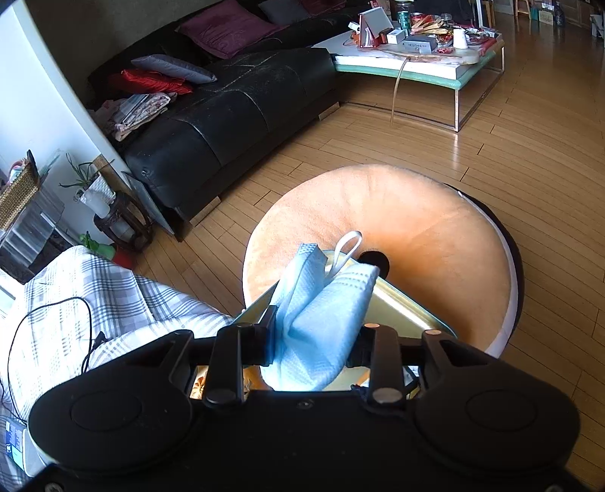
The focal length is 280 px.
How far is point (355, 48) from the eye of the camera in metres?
1.120

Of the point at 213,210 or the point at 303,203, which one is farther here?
the point at 213,210

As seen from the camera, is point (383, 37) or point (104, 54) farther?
point (104, 54)

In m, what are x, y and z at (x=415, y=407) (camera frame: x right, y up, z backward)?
(0.024, -0.034, -0.050)

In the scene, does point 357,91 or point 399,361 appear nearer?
point 399,361

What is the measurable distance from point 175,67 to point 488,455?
1.397m

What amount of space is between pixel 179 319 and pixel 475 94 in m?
1.534

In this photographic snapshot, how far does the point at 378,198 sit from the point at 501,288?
0.198 metres

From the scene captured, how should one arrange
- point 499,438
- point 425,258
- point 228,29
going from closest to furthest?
1. point 499,438
2. point 425,258
3. point 228,29

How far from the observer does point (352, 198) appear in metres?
0.384

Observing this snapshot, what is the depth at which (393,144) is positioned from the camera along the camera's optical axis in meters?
1.041

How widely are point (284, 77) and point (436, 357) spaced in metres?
1.194

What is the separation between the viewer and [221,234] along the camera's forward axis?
101.3 cm

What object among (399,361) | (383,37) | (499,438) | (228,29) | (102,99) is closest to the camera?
(499,438)

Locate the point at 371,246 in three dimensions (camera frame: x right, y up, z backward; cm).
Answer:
(8.7, 0.1, -36.3)

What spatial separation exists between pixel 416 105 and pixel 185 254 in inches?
47.40

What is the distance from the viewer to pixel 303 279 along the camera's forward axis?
0.123 metres

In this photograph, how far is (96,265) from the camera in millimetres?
520

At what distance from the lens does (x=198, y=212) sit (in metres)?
1.055

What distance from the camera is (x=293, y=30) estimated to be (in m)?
1.592

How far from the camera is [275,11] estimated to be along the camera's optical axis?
179.8 cm

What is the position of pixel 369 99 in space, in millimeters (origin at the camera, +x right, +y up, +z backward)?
(335, 761, -1292)

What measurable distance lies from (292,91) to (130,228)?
3.037 ft
